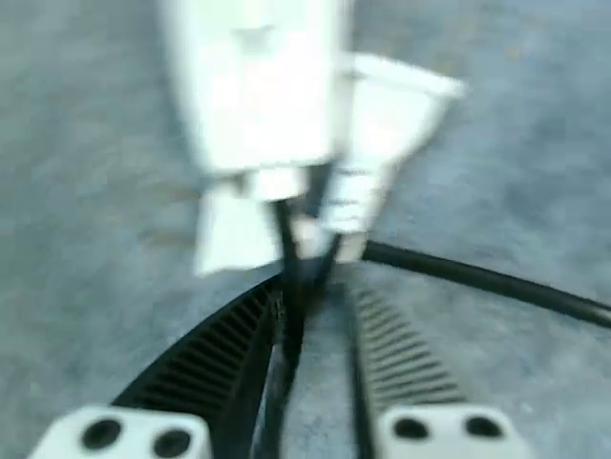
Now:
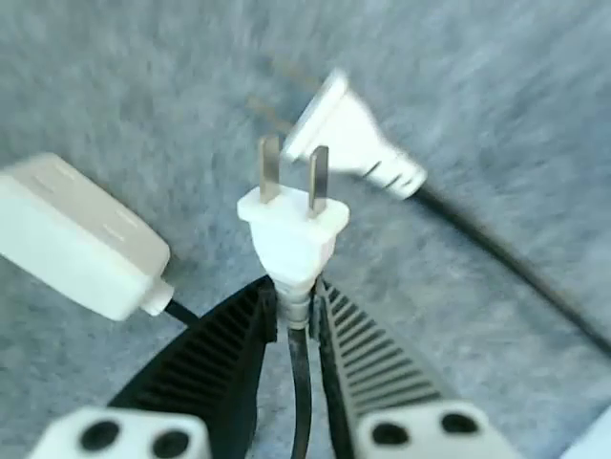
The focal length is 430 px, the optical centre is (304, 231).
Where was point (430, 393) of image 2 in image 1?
on the gripper
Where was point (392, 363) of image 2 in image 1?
on the gripper
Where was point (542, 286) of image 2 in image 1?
out of view
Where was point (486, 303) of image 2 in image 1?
[573, 372]
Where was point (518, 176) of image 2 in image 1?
[607, 215]
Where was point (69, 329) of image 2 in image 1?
hidden
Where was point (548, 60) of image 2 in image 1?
out of view
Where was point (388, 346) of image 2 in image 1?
on the gripper
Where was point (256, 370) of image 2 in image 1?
on the gripper
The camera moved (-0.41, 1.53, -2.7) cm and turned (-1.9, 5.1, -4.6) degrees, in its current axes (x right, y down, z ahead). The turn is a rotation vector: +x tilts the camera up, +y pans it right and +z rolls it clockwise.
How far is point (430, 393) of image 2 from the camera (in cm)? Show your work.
In image 1: it moves with the camera, so can't triangulate
Estimated depth ≈ 8.4 cm
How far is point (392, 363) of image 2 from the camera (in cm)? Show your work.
In image 1: it moves with the camera, so can't triangulate
Estimated depth ≈ 9.2 cm
